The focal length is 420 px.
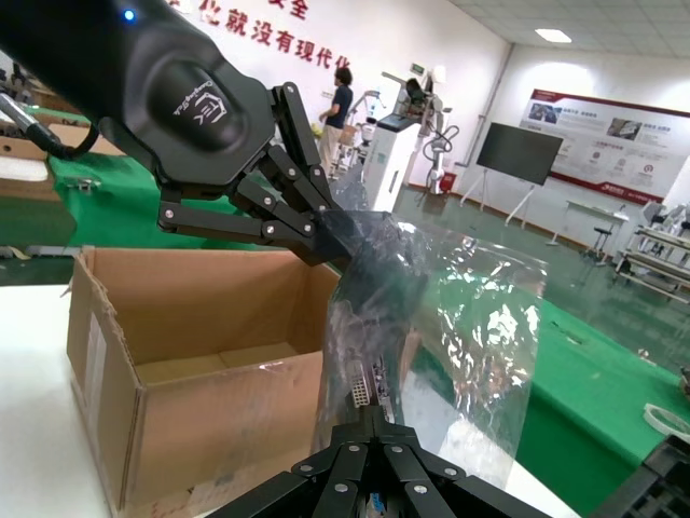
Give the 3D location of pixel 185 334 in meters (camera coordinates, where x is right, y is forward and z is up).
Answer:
(-0.215, 0.562, -0.096)

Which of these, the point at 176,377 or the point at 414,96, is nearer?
the point at 176,377

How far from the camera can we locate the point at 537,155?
696.0 cm

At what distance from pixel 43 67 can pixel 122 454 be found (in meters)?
0.270

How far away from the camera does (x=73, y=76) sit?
0.195 m

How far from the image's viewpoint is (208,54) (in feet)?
0.717

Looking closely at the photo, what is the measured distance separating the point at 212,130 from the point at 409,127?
10.279ft

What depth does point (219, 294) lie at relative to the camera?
571 millimetres

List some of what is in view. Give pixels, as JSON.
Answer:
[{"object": "card", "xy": [371, 381]}, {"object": "bag", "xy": [480, 324]}]

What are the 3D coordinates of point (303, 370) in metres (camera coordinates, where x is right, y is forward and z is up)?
(-0.039, 0.380, -0.098)

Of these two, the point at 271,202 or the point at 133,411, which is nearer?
the point at 271,202

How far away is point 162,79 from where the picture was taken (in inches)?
7.96

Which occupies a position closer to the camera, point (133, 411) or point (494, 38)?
point (133, 411)

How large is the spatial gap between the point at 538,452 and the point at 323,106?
6753 mm

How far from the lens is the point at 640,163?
20.725 ft

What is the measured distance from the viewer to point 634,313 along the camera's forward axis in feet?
14.904

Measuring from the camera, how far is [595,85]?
6.753 metres

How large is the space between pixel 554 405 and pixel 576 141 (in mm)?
7316
